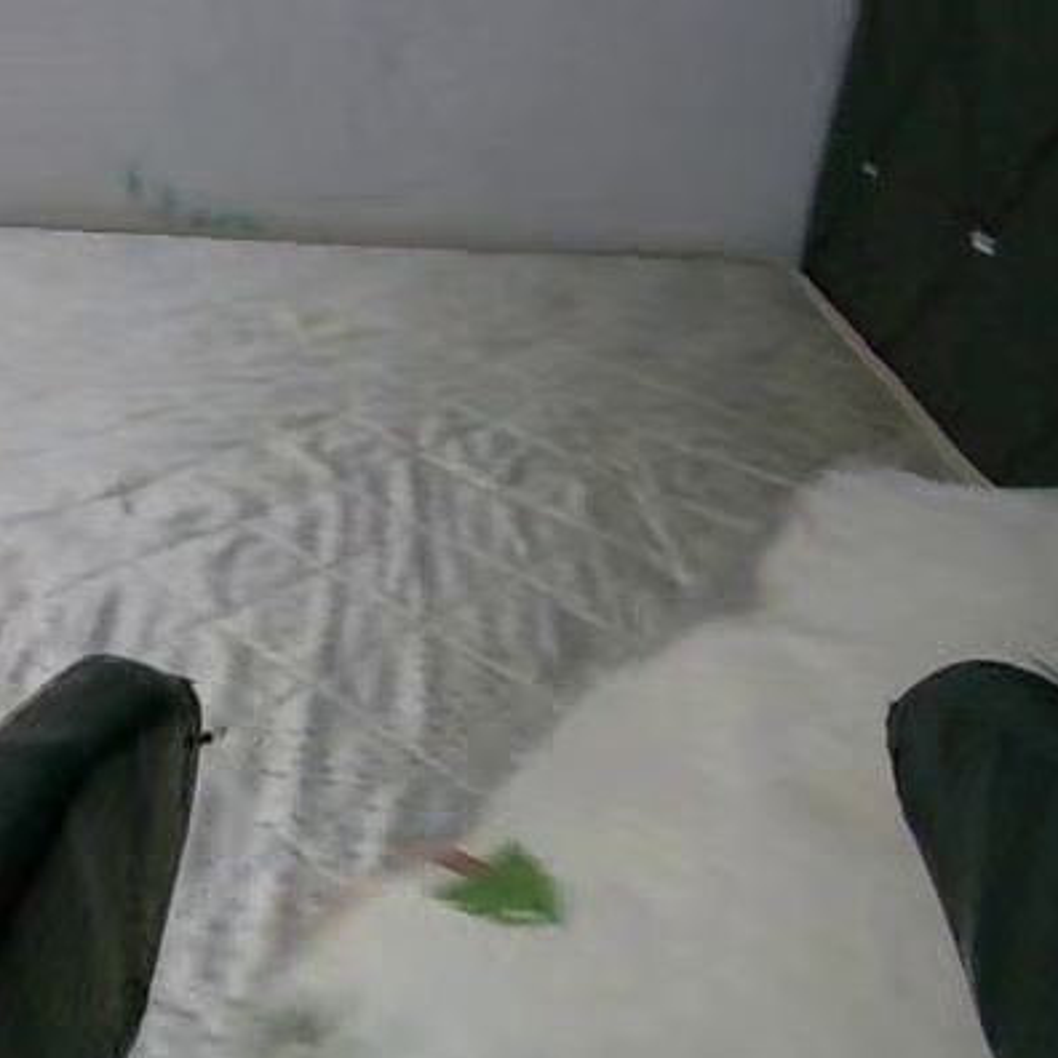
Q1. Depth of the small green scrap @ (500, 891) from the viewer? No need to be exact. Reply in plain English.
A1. Looks like 16 inches.

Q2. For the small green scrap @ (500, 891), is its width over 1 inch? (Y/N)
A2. Y

